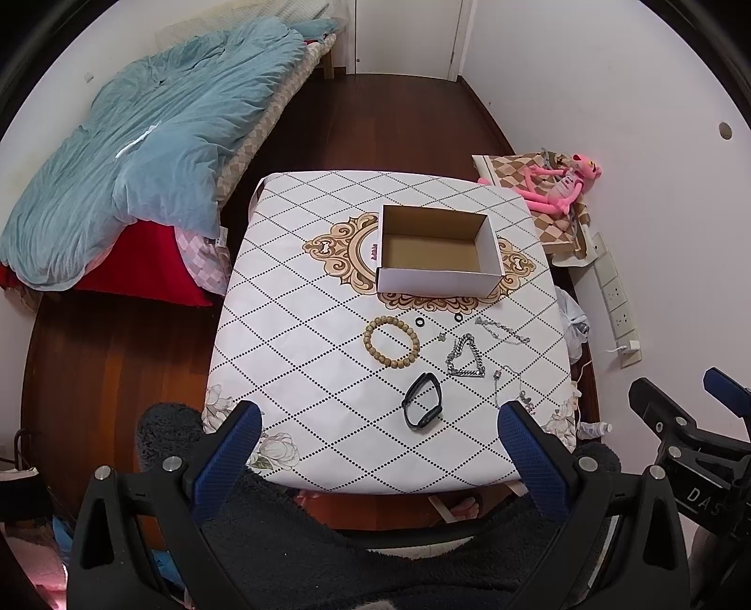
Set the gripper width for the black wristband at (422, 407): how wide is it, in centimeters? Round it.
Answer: ~6 cm
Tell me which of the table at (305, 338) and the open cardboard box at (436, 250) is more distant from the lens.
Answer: The open cardboard box
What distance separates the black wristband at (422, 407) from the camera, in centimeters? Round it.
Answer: ~37 cm
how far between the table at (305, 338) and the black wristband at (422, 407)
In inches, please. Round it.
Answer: ~8 in
